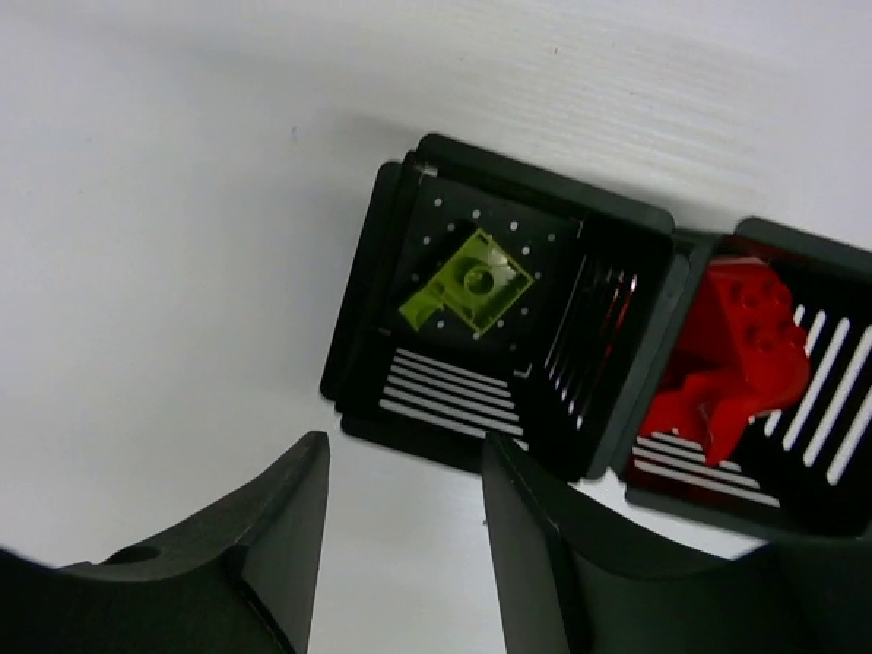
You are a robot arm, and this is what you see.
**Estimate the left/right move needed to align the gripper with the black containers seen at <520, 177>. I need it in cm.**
3.0 centimeters to the right, approximately.

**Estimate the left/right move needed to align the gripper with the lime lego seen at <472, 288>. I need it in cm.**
2.8 centimeters to the right, approximately.

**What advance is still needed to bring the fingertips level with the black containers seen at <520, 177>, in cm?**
It's 4.9 centimeters.

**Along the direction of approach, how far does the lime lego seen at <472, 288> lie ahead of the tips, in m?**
About 0.102 meters.

